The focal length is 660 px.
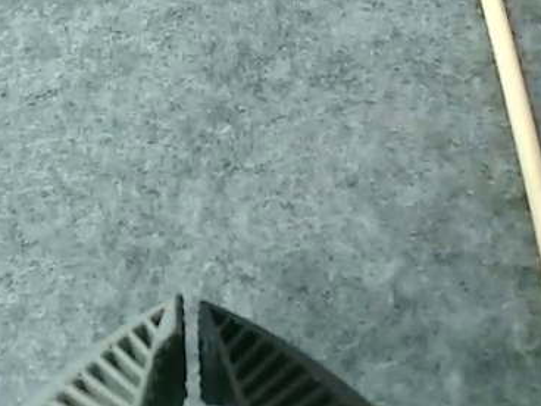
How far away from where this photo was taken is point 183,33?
199mm

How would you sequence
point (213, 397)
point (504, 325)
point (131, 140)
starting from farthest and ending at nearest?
point (131, 140)
point (504, 325)
point (213, 397)

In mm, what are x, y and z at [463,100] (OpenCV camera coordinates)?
(53, -28, 185)

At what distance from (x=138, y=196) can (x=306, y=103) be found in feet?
0.176

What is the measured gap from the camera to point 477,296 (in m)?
0.166

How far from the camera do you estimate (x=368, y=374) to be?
0.161 meters

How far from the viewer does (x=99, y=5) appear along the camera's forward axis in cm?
20.5

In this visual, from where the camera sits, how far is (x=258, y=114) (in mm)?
188

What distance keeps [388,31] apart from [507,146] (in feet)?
0.155

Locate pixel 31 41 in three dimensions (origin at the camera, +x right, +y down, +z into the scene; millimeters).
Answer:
(-73, -49, 202)

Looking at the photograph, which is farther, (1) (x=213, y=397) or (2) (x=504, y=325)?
(2) (x=504, y=325)

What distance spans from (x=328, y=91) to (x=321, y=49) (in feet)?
0.047

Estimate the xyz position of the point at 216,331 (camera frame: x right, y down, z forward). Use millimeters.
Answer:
(-10, 24, 122)

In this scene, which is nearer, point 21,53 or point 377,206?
point 377,206

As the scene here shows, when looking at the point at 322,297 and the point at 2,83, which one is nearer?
the point at 322,297

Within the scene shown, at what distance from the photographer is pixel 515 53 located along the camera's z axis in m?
0.187

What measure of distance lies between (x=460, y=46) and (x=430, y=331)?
8.2 cm

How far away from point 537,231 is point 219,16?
0.108m

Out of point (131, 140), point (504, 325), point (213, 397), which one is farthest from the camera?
point (131, 140)

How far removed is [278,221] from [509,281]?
0.059m

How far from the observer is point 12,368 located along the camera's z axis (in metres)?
0.167

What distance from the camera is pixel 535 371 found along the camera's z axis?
0.523 ft

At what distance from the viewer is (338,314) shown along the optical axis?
0.166 meters
